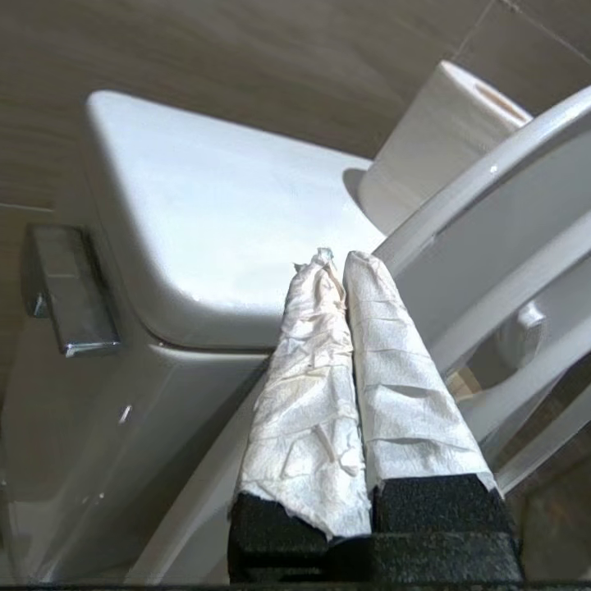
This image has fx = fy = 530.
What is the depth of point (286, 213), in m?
0.313
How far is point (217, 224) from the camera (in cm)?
26.7
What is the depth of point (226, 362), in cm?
25.5
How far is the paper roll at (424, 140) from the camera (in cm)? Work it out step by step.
True span ≈ 11.3 cm
Edge pixels: (356, 195), (491, 86)
Apparent span = √((491 - 356)² + (195 - 86)²) = 174 px
Depth = focal length × true span / apparent span = 530 × 11.3 / 174 = 34.4 cm
